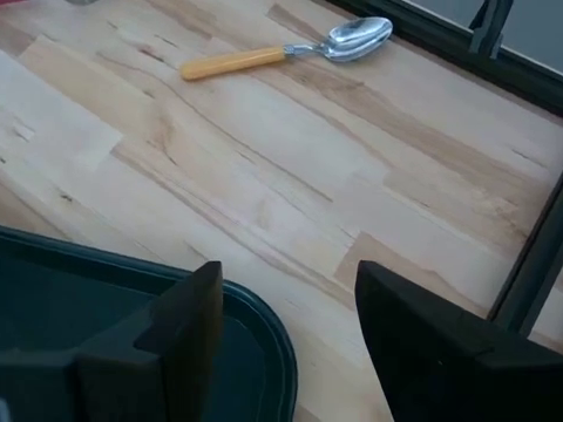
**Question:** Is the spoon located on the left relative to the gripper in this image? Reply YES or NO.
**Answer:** NO

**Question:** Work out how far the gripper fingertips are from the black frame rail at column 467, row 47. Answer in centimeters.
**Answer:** Looks like 32.7 cm.

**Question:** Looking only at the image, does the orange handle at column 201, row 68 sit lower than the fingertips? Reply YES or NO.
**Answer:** NO.

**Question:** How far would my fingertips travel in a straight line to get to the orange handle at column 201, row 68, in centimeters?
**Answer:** About 29.1 cm.

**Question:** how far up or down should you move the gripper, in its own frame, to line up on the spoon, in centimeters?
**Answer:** Shift 8.6 cm up to line up.

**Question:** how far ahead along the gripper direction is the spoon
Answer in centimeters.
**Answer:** The spoon: 27.5 cm.

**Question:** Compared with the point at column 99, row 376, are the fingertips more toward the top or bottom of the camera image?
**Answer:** The fingertips are nearer the top of the camera image than the point at column 99, row 376.

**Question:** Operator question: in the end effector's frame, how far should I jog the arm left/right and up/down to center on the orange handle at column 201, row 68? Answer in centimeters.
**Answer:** You'd move 5.9 cm left and 5.8 cm up.

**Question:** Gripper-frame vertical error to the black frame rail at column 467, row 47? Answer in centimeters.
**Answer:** Move the gripper 7.6 cm up.

